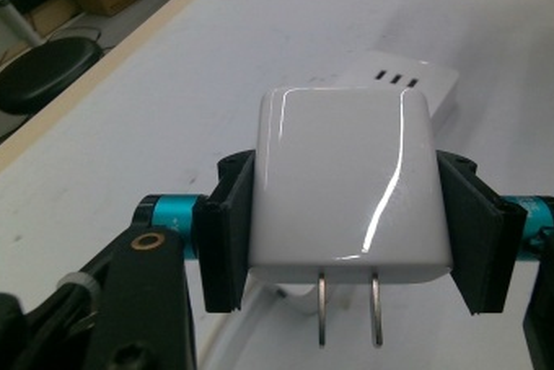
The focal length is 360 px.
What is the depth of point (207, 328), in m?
0.216
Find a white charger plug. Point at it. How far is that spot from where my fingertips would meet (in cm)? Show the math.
Where the fingertips would meet: pixel (341, 197), depth ≈ 11.4 cm
White charger plug: pixel (347, 219), depth ≈ 9.0 cm
Forward = object depth - fingertip depth = 9.0 - 11.4 = -2.4 cm
Right of the fingertips ≈ 0.0 cm
Down from the fingertips ≈ 0.4 cm
Distance = √(forward² + right² + down²) = √((-2.4)² + 0.0² + 0.4²) = 2.4 cm
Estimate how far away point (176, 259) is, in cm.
6.5
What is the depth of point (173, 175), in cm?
30.4
